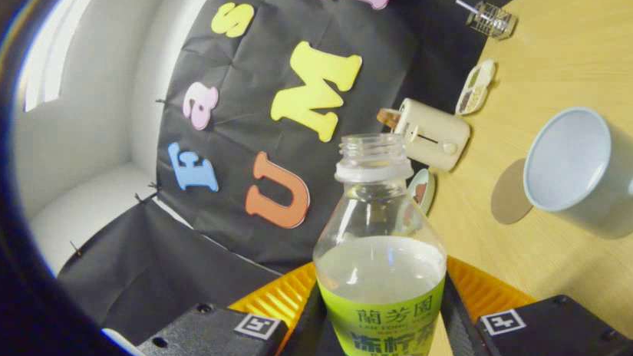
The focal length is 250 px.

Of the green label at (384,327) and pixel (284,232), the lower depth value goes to the green label at (384,327).
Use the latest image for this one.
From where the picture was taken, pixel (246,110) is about 905 millimetres away.
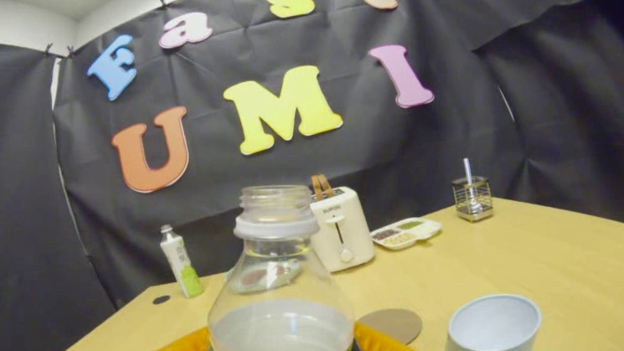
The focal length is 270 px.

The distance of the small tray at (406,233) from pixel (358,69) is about 623 millimetres.
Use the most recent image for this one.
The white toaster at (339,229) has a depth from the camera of 477 millimetres.
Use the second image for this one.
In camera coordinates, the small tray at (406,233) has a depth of 583 millimetres.
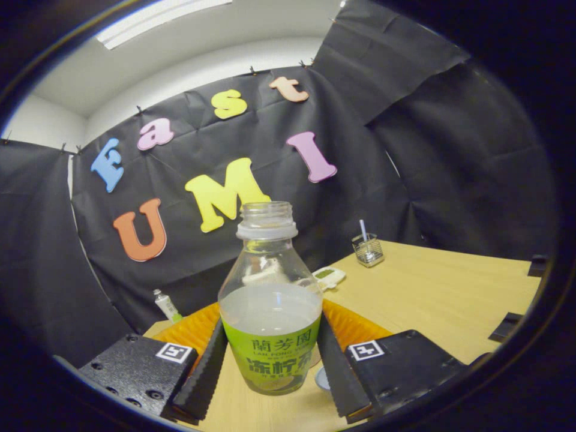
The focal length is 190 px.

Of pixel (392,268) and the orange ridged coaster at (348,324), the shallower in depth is the orange ridged coaster at (348,324).
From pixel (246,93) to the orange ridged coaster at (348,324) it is 1194 millimetres.
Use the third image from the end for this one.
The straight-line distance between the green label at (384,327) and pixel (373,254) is 44 millimetres.
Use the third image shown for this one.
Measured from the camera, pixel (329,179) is 861 millimetres away.
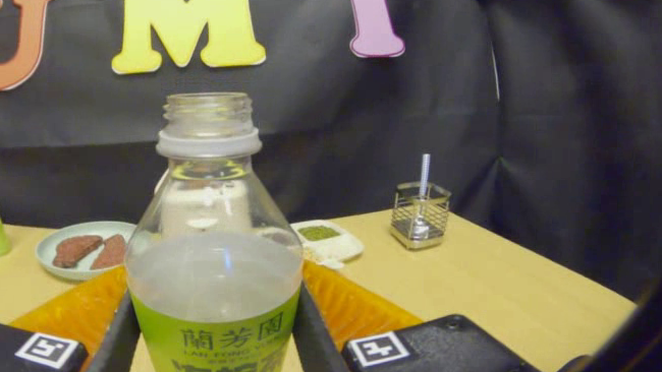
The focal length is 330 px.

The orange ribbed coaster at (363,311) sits 110 millimetres from the camera.
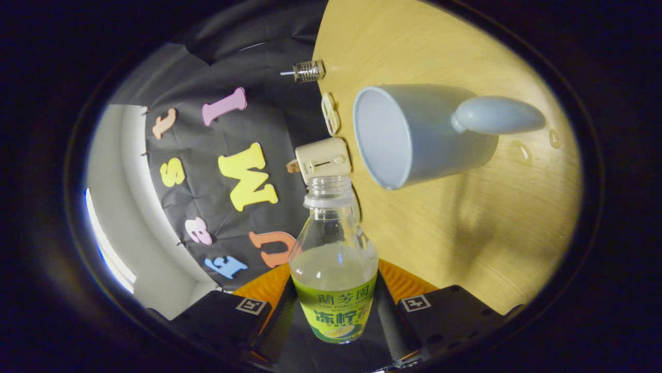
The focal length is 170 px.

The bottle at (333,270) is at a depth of 85 millimetres.
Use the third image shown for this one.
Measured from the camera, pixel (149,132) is 752 millimetres away.
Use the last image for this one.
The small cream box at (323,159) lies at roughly 444 millimetres from the camera.
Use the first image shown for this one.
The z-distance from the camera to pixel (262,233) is 1059 millimetres.
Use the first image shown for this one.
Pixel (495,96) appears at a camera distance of 352 millimetres.
